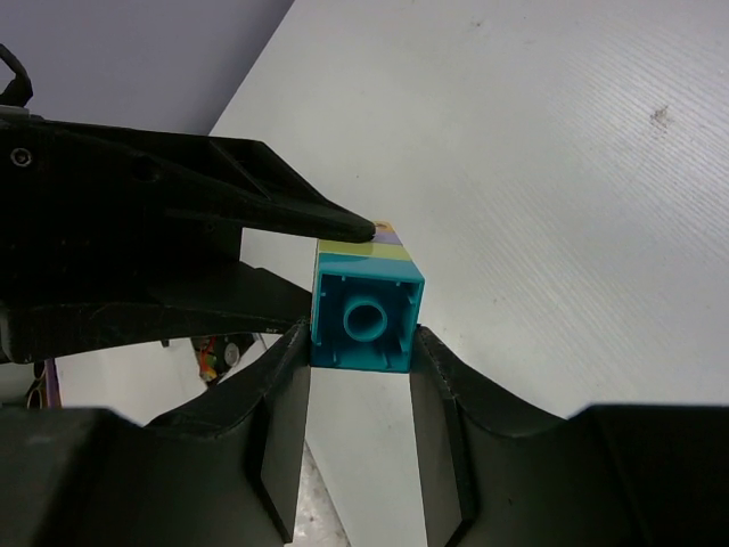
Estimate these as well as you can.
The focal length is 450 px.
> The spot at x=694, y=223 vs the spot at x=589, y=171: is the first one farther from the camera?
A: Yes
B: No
B: No
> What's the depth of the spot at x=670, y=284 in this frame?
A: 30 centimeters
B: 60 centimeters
A: 30 centimeters
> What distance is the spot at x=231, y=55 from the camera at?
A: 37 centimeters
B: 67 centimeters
B: 67 centimeters
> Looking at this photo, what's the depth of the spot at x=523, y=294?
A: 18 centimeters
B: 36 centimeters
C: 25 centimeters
B: 36 centimeters
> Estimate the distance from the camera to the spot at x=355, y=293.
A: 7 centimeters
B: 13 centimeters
B: 13 centimeters
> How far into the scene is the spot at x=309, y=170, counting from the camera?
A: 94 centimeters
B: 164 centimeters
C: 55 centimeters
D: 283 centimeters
C: 55 centimeters
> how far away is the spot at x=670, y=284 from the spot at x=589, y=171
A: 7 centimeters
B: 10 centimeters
B: 10 centimeters
